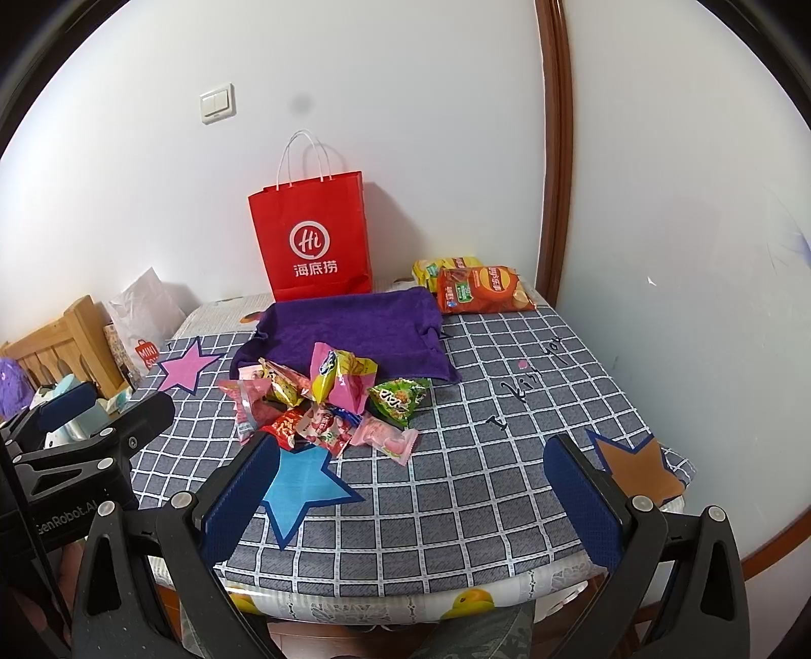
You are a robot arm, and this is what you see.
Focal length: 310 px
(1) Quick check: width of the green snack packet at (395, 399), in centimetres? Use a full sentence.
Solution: The span of the green snack packet at (395, 399) from edge to edge is 5.3cm.
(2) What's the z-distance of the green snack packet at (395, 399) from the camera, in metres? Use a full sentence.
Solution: Along the camera's viewing axis, the green snack packet at (395, 399) is 0.394m out.
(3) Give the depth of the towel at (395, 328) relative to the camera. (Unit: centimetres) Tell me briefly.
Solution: Measured from the camera, the towel at (395, 328) is 58.2cm away.
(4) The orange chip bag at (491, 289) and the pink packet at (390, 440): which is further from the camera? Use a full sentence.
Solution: Depth comparison of the orange chip bag at (491, 289) and the pink packet at (390, 440): the farther is the orange chip bag.
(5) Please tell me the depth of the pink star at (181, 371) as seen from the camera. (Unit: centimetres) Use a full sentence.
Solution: Seen from the camera, the pink star at (181, 371) lies at a depth of 50.4cm.
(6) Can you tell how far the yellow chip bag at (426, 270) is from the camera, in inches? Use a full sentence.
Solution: The yellow chip bag at (426, 270) appears at a camera distance of 26.5in.
